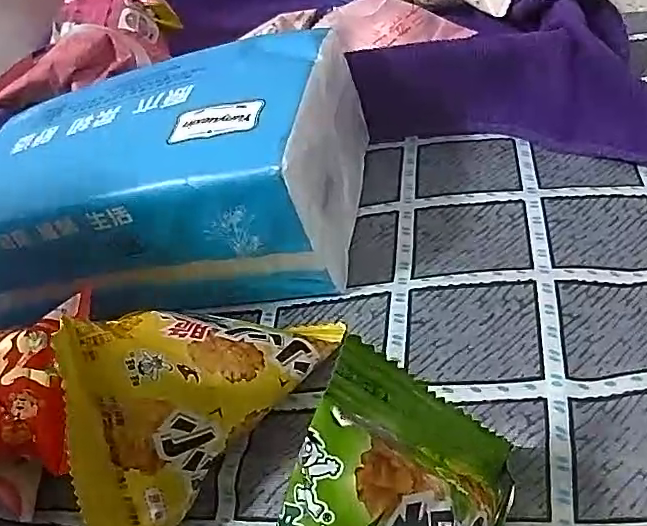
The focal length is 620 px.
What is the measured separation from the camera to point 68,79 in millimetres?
275

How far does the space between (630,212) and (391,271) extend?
0.081 metres

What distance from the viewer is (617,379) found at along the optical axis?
5.59 inches

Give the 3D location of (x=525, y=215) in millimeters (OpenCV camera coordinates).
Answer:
(65, -17, 193)

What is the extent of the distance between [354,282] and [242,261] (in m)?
0.036

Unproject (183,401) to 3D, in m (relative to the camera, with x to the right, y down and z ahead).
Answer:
(-0.034, 0.032, 0.143)

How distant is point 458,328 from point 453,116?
0.325 feet

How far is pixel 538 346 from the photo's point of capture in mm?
156

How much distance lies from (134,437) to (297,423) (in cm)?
4.5

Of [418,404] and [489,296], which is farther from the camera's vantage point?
[489,296]

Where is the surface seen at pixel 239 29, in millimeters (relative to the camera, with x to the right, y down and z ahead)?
(-55, -154, 381)

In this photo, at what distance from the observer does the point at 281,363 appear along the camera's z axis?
0.158 meters

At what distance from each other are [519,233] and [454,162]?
45 millimetres

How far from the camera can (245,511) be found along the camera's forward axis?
0.145 m

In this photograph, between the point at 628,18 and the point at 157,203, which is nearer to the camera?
the point at 157,203

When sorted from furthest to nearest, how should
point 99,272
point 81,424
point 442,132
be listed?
point 442,132
point 99,272
point 81,424

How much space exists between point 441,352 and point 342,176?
0.069m

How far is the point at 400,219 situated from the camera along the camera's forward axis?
0.208m

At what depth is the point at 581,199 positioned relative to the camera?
0.192 meters

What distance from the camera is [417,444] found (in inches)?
3.77

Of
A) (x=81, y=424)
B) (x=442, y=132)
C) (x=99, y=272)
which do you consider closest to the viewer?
(x=81, y=424)

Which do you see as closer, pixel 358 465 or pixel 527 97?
pixel 358 465

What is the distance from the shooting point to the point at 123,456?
136mm
